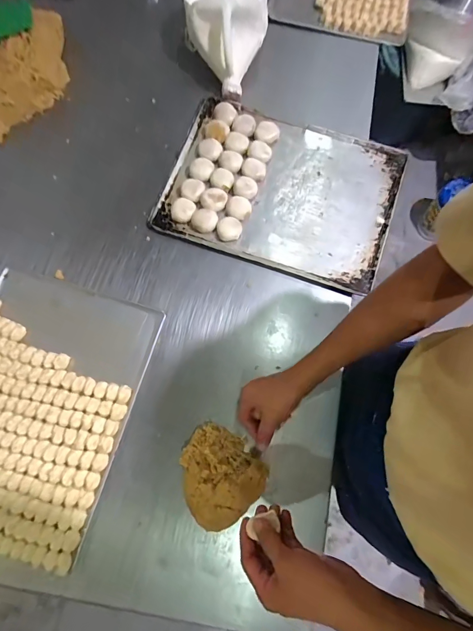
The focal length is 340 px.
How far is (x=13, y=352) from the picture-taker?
0.660 m

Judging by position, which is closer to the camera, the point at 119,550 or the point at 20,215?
the point at 119,550

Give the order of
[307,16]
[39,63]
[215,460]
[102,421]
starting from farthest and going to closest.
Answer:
[307,16] → [39,63] → [102,421] → [215,460]

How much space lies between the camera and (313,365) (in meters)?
0.518

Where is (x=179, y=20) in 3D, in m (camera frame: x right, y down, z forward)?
(-0.148, -0.779, 0.935)

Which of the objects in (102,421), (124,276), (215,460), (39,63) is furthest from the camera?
(39,63)

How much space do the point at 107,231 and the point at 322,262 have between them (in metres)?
0.512

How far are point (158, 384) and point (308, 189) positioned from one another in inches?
20.12

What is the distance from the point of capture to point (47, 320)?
68.6cm

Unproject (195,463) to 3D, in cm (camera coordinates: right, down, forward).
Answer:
(-6.7, 24.3, 56.1)

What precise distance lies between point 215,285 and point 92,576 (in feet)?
1.781

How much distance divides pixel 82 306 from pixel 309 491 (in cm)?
54.8

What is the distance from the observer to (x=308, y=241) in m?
0.706

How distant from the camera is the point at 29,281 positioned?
70.0 centimetres

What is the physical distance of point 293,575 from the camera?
0.377 meters

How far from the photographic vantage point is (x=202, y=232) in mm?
708

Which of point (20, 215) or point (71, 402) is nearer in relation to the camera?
point (71, 402)

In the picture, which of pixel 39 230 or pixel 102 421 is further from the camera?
pixel 39 230

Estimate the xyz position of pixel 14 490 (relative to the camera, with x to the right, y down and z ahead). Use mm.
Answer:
(-379, 300, 596)

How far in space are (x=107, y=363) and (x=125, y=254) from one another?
22.8 cm

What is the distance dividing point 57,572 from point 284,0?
1286mm

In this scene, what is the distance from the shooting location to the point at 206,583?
0.570 m

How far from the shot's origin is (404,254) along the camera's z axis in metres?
1.671
